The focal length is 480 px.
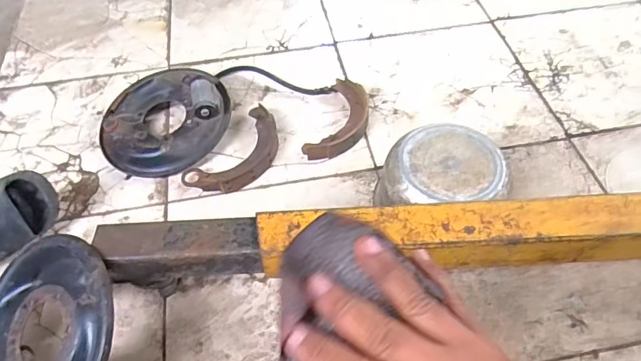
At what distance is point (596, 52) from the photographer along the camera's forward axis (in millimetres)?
1099

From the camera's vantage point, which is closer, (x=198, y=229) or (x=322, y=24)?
(x=198, y=229)

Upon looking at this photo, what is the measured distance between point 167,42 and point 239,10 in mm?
203

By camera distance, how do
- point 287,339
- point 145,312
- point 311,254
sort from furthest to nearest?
point 145,312 > point 311,254 > point 287,339

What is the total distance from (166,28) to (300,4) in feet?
1.138

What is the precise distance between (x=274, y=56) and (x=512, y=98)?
0.543 meters

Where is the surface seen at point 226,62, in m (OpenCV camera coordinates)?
(-0.223, -0.278, 1.137)

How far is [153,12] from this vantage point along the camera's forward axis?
1.258 metres

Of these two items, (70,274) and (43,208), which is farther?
(43,208)

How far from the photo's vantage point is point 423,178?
29.83 inches

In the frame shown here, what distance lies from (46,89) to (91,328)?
2.312 ft

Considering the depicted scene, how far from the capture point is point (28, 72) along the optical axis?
1.129m

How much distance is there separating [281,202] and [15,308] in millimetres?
445

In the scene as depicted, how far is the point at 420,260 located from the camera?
0.291m

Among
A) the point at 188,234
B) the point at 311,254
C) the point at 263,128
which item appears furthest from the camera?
the point at 263,128

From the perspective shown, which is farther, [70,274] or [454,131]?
[454,131]

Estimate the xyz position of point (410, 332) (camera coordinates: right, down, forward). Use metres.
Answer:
(0.045, 0.076, 0.241)

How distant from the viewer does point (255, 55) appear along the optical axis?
1143 millimetres

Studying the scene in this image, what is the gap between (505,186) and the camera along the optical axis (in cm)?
74.7

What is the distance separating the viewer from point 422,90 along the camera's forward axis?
1053mm

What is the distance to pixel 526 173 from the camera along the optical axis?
0.915m

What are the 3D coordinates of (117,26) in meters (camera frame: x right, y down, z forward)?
(-0.512, -0.390, 1.216)

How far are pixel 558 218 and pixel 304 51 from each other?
0.712 meters
